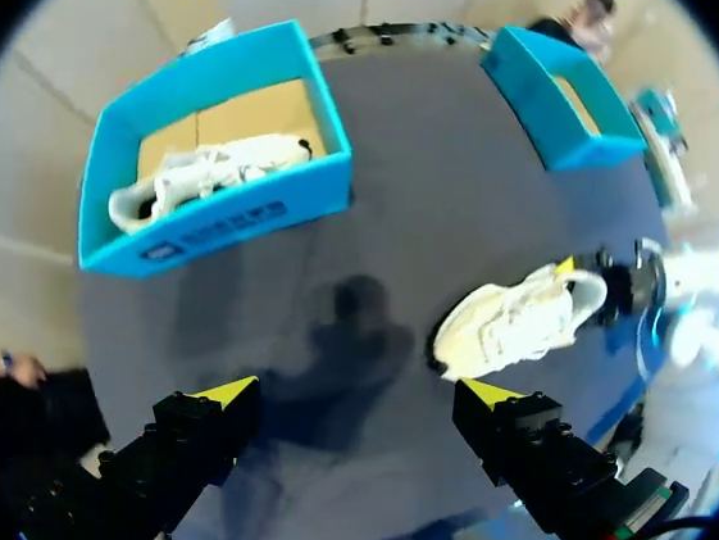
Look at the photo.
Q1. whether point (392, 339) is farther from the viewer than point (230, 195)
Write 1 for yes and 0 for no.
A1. 1

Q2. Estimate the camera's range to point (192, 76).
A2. 29.9 cm.

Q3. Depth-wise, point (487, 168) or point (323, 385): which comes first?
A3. Point (323, 385).

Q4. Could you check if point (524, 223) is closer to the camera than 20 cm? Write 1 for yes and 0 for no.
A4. 0

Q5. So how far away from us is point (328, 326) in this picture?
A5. 35.8 cm.

